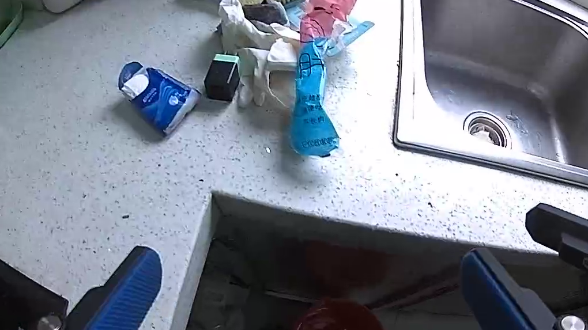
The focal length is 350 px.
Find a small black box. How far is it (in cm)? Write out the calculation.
Position in the image: (222, 77)
Opposite edges: (218, 101), (226, 54)
Apparent size = √((226 − 218)² + (101 − 54)²) = 48 px
Real size ≈ 4.8 cm
Distance = focal length × real size / apparent size = 350 × 4.8 / 48 = 35.0 cm
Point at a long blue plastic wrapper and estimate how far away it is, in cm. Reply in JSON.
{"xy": [310, 98], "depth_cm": 29.2}
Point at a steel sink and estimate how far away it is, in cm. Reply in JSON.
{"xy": [505, 59], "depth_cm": 62.4}
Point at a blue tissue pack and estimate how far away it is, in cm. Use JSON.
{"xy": [159, 98], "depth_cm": 31.7}
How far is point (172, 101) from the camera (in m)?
0.316
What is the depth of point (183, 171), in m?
0.305
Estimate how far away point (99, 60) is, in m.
0.372
